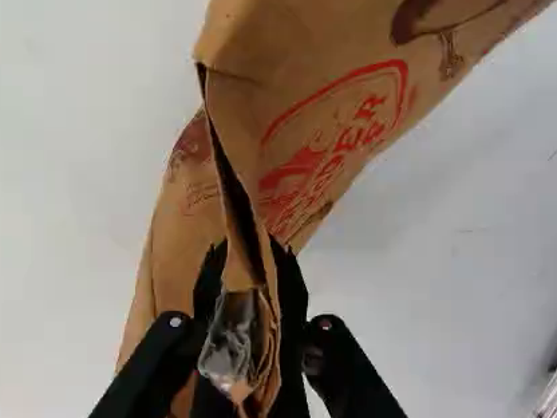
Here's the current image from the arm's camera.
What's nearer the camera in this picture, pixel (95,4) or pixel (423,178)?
pixel (95,4)

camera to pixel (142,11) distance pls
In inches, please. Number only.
12.5

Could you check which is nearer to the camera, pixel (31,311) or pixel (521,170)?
pixel (521,170)

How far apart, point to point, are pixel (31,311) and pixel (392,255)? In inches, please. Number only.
21.9

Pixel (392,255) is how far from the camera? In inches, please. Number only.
17.6

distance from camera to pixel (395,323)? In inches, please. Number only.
19.5

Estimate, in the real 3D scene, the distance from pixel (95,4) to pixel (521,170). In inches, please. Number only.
20.6

